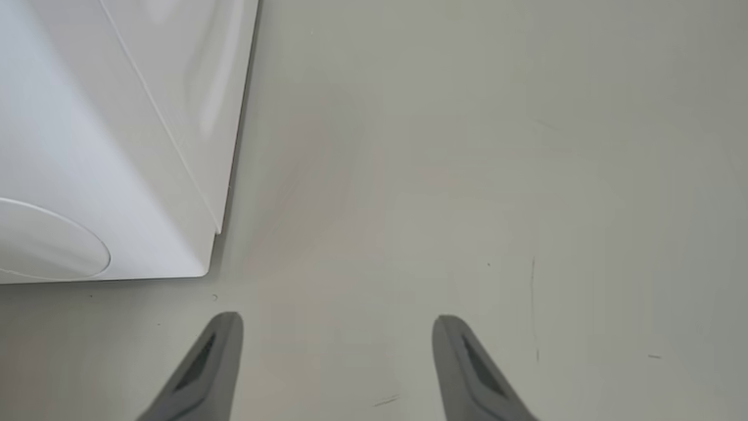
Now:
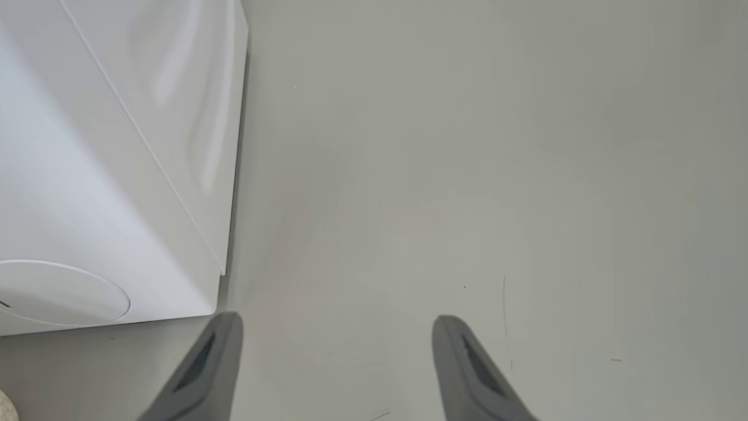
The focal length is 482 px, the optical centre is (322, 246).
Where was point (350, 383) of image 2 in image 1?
[355, 364]
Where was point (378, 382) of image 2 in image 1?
[386, 365]
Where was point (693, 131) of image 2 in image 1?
out of view
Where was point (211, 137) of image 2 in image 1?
[215, 77]
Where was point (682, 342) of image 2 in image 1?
[732, 344]
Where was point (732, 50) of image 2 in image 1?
out of view
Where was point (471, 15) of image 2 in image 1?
out of view
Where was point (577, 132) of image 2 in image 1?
[623, 104]
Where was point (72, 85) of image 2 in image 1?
out of view
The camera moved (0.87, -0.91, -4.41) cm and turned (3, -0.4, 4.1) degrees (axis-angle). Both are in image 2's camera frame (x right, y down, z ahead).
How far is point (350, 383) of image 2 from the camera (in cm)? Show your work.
In image 1: (355, 364)
Lens distortion: small
With the camera's turn undone = (355, 364) rotated by (-3, 0.4, -4.1) degrees = (368, 388)
Parallax in x = 368 - 350 = 18 px
Pixels from centre = 368 - 322 = 46 px
Depth = (focal length · move right - pixels from centre · move ahead) / parallax = (482 · 0.87 - 46 · (-4.41)) / 18 = (419.34 - (-202.86)) / 18 = 622.2 / 18 = 34.6 cm
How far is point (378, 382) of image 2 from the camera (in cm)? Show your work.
In image 1: (386, 365)
Lens distortion: small
With the camera's turn undone = (386, 365) rotated by (-3, 0.4, -4.1) degrees = (400, 387)
Parallax in x = 400 - 378 = 22 px
Pixels from centre = 400 - 322 = 78 px
Depth = (focal length · move right - pixels from centre · move ahead) / parallax = (482 · 0.87 - 78 · (-4.41)) / 22 = (419.34 - (-343.98)) / 22 = 763.32 / 22 = 34.7 cm
